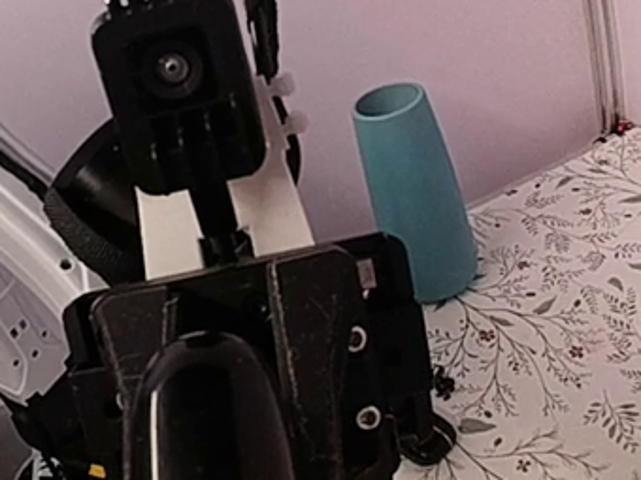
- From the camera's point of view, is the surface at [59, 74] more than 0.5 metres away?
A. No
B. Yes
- B
